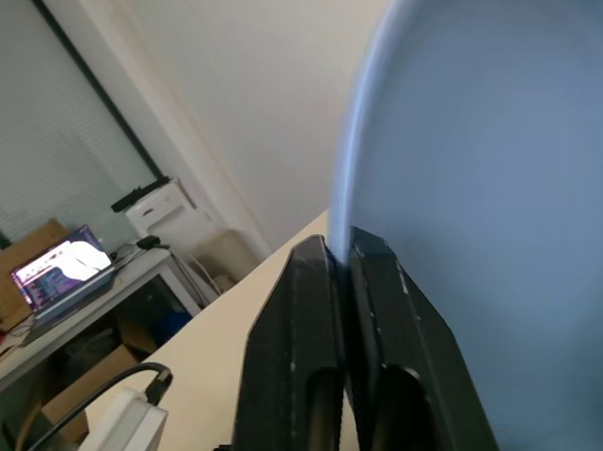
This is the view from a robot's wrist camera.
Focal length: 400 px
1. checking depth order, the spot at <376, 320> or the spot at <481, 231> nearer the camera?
The spot at <376, 320>, it seems.
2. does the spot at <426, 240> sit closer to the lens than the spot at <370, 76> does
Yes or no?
no
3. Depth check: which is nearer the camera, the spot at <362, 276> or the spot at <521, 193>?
The closer one is the spot at <362, 276>.
